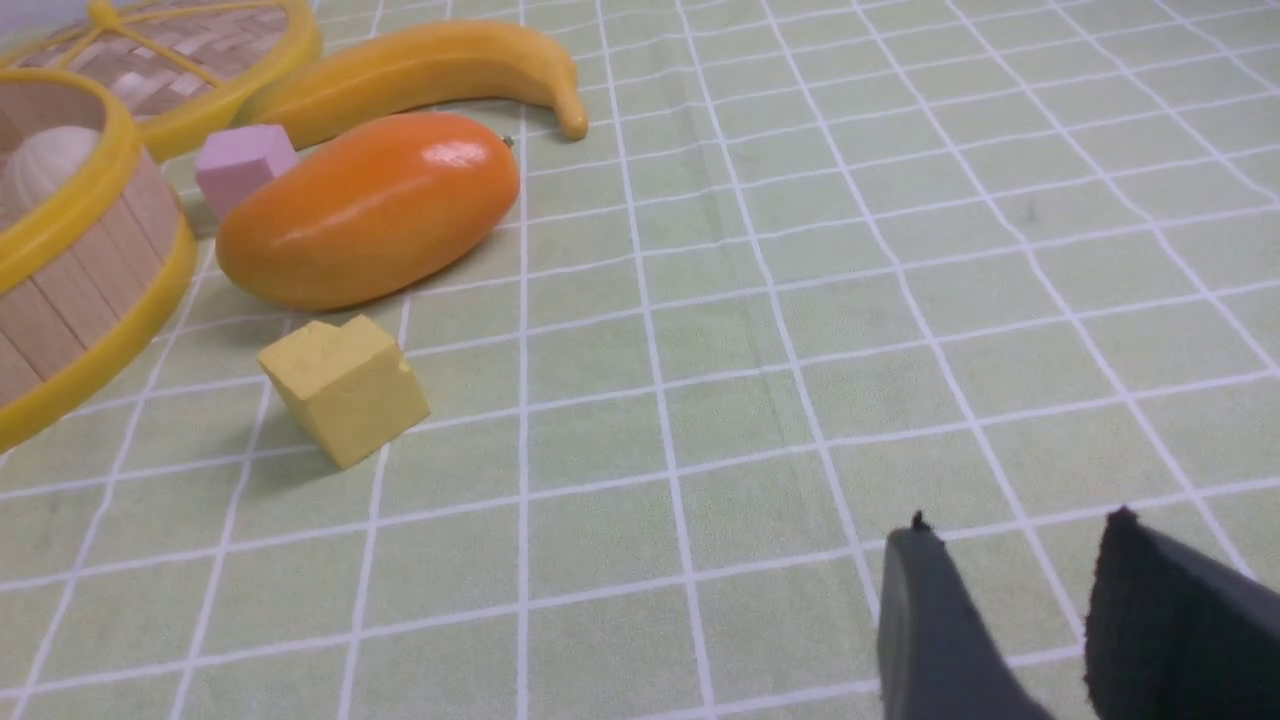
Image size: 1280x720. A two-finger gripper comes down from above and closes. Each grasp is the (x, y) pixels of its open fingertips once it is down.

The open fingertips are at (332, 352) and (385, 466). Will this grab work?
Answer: Yes

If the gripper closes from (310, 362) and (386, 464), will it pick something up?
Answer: Yes

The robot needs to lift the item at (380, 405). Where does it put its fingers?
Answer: [[275, 453], [426, 360]]

